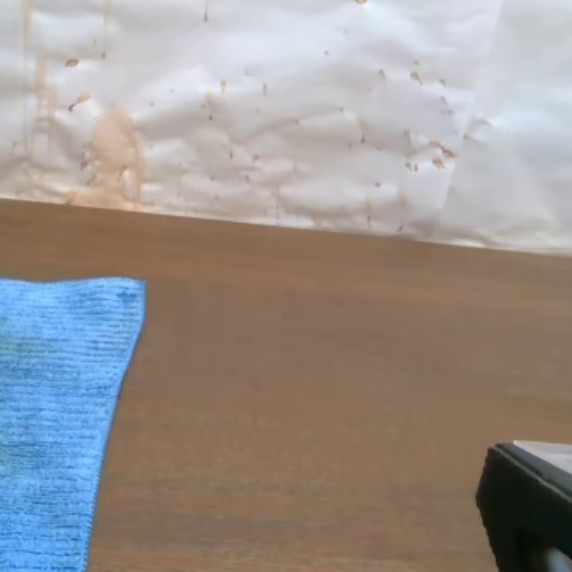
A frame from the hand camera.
Say how far the tool tip is from the blue cloth near (5, 383). I need it in cm. 28.4 centimeters.
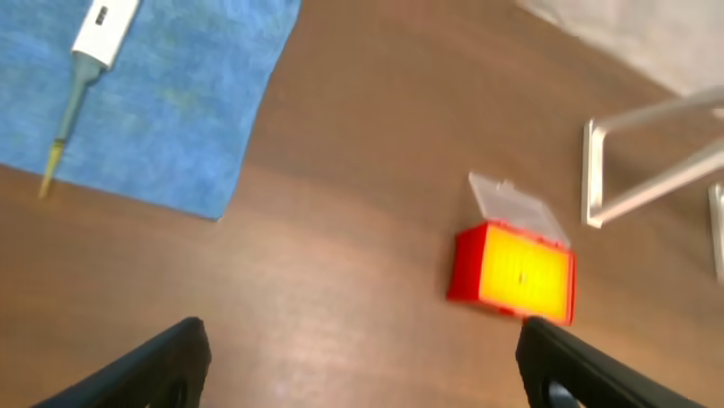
Say how far the tool tip is from the blue cloth near (160, 137). I need it in cm. 34.0 centimeters.
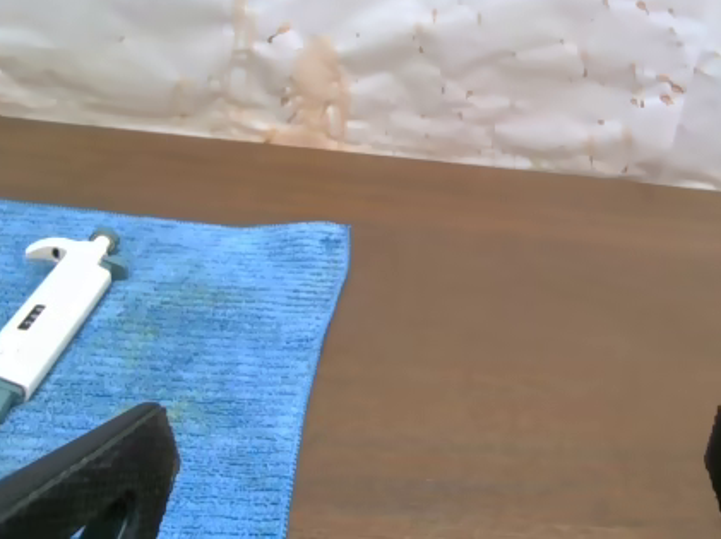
Say how far the tool tip is from the blue cloth near (197, 341). I need it in cm. 28.2 centimeters.
